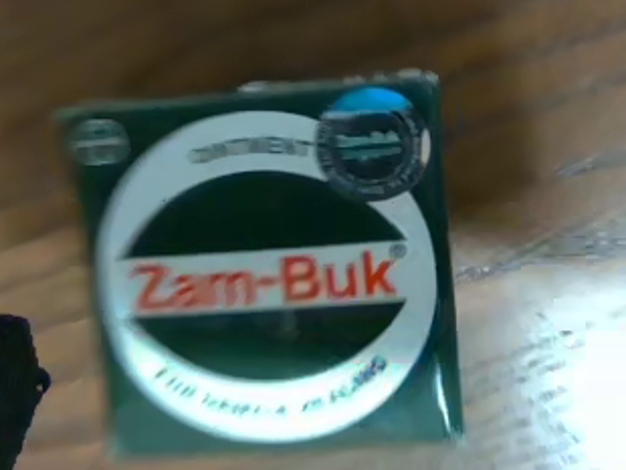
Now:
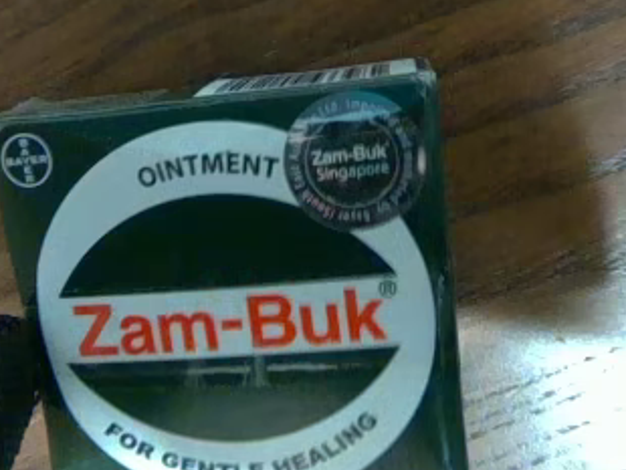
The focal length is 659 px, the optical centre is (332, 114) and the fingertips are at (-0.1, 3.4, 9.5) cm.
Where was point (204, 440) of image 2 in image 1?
[241, 382]
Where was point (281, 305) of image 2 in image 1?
[309, 265]
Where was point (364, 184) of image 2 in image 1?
[380, 163]
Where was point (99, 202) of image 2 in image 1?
[158, 177]
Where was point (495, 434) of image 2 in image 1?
[484, 398]
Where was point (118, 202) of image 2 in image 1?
[175, 177]
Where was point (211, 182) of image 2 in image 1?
[253, 161]
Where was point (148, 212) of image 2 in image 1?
[201, 186]
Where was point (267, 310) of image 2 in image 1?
[297, 269]
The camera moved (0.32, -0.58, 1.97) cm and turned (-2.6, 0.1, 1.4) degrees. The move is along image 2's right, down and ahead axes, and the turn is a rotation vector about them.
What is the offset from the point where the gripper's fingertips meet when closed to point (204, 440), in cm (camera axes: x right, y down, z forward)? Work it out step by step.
In image 1: (241, 382)
Lens distortion: small
Corrected for the turn = (241, 382) rotated by (2.6, -0.1, -1.4) degrees = (248, 350)
Disparity in y = 350 - 440 = -90 px
Pixels from centre = 350 - 114 = 236 px
Depth = (focal length × move down - pixels from centre × move ahead) / disparity = (659 × (-0.58) - 236 × 1.97) / (-90) = (-382.22 - 464.92) / (-90) = -847.14 / (-90) = 9.4 cm
Right of the camera = (x - centre x) × depth / focal length = (204 - 332) × 9.4 / 659 = -1.8 cm
Down from the camera = (y - centre y) × depth / focal length = (440 - 114) × 9.4 / 659 = 4.7 cm
Offset = (right, down, depth) - fingertips = (-1.8, 4.7, 9.4) - (-0.1, 3.4, 9.5) = (-1.7, 1.3, -0.1) cm
Between the fingers? maybe
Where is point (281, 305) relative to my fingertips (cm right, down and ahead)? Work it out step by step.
In image 1: (309, 265)
Lens distortion: small
Corrected for the turn = (309, 265) rotated by (2.6, -0.1, -1.4) degrees = (311, 234)
Disparity in y = 234 - 305 = -71 px
Pixels from centre = 234 - 114 = 120 px
Depth = (focal length × move down - pixels from centre × move ahead) / disparity = (659 × (-0.58) - 120 × 1.97) / (-71) = (-382.22 - 236.4) / (-71) = -618.62 / (-71) = 8.7 cm
Right of the camera = (x - centre x) × depth / focal length = (281 - 332) × 8.7 / 659 = -0.7 cm
Down from the camera = (y - centre y) × depth / focal length = (305 - 114) × 8.7 / 659 = 2.5 cm
Offset = (right, down, depth) - fingertips = (-0.7, 2.5, 8.7) - (-0.1, 3.4, 9.5) = (-0.6, -0.9, -0.8) cm
Between the fingers? maybe
